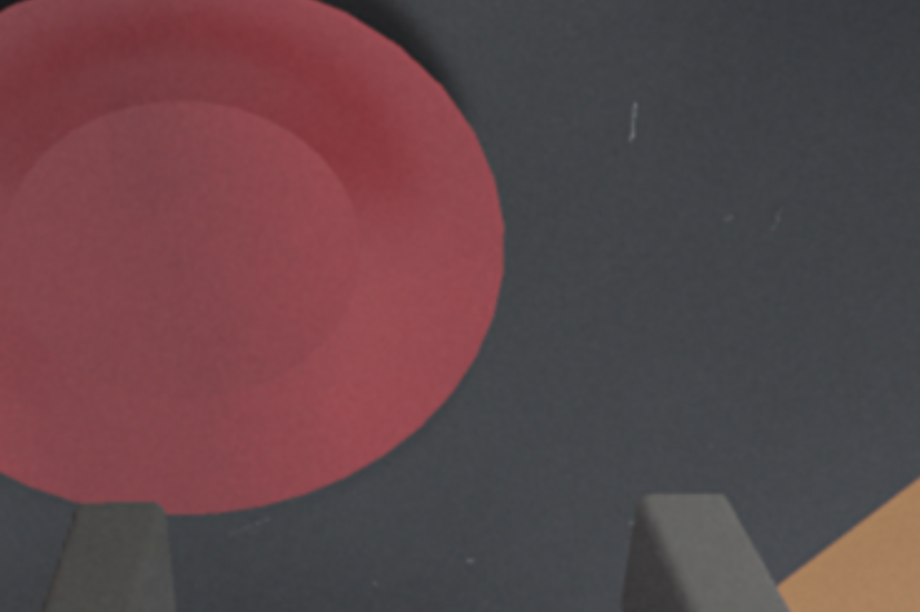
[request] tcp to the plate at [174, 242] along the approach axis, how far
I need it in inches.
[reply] 8.7 inches.
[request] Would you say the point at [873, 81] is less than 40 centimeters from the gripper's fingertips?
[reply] Yes.
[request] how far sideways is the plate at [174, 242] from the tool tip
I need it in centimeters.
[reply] Left 6.1 centimeters.
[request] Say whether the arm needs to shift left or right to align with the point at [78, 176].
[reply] Left.
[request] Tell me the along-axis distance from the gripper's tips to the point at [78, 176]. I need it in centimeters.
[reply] 21.3 centimeters.
